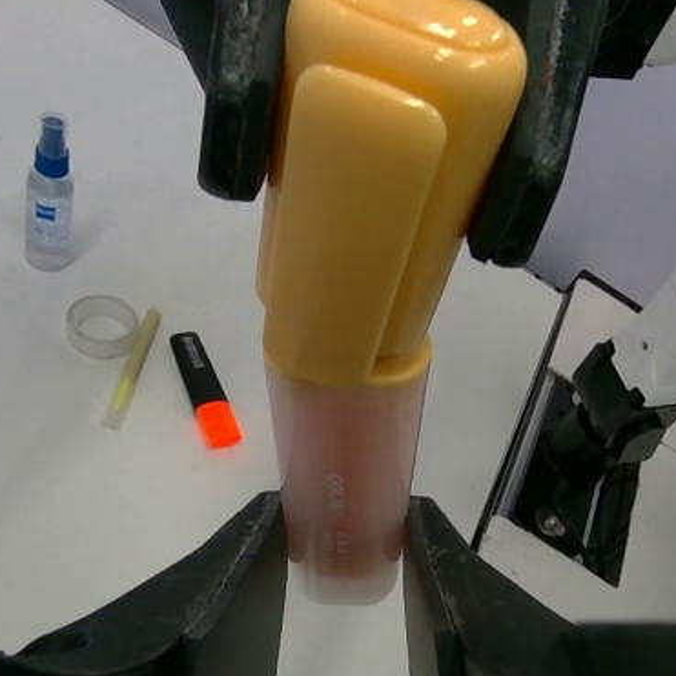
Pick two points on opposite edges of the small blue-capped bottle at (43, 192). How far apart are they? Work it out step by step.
Actual span: about 3.2 cm
Endpoints: (26, 192), (73, 192)
Span in pixels = 73 - 26 = 47 px
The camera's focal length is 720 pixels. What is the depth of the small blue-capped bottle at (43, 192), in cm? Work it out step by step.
Depth = focal length * actual span / span in pixels = 720 * 3.2 / 47 = 49.0 cm
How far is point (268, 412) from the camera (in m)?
0.58
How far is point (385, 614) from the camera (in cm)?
51.9
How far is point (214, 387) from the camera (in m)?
0.55
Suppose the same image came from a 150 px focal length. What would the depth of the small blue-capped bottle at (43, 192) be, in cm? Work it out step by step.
Depth = focal length * actual span / span in pixels = 150 * 3.2 / 47 = 10.2 cm
